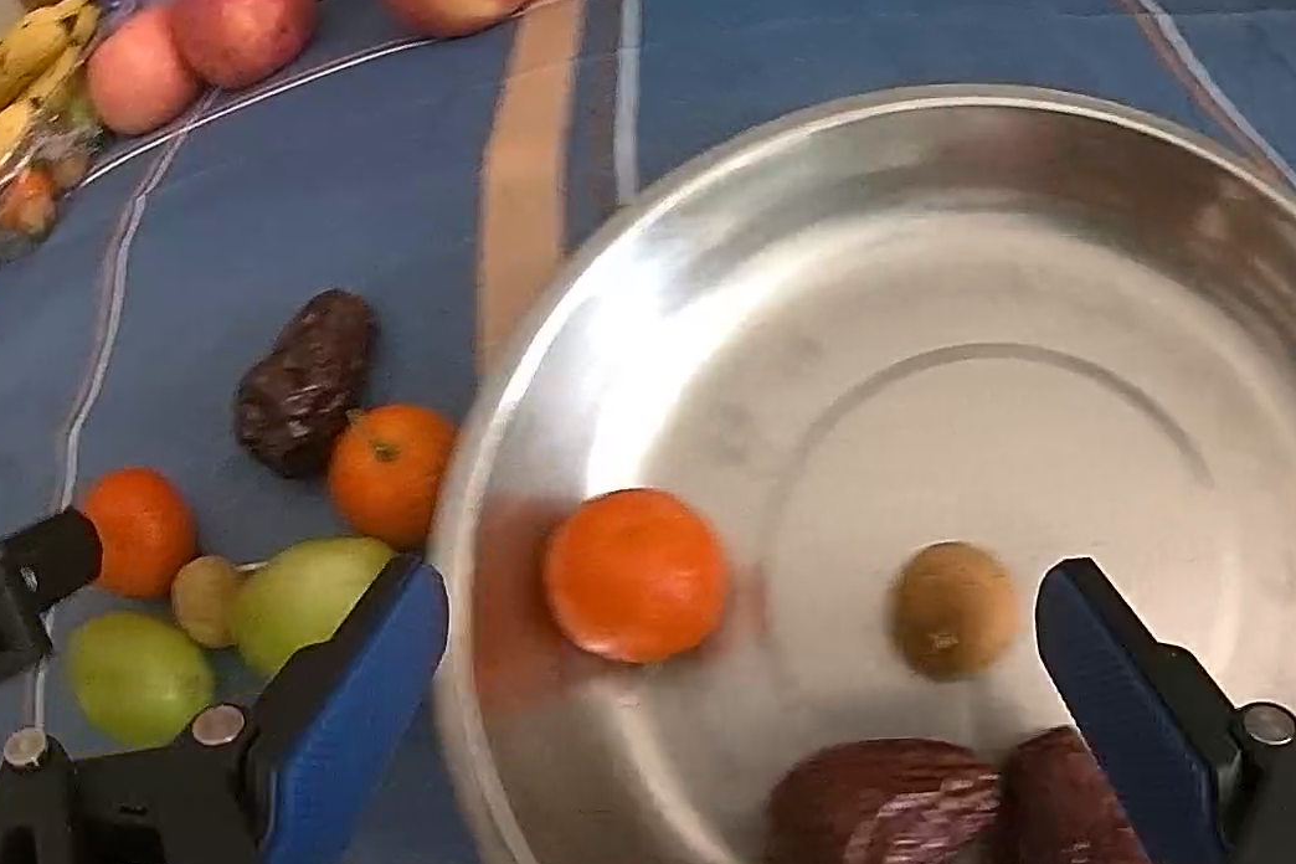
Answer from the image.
- Suppose the small brown round fruit near x=957, y=613 is dragged straight away from the tangerine near x=632, y=567. Which way does it move in the camera's view, left or right?
- Right.
- Suppose the tangerine near x=632, y=567 and the small brown round fruit near x=957, y=613 swapped positions. From the camera's view, which side of the small brown round fruit near x=957, y=613 would the tangerine near x=632, y=567 sit on, left or right?
- Right.
- If a hook dragged the steel bowl near x=1033, y=327 horizontally until it lined up with the picture's centre, would it move left or right?
- Left.
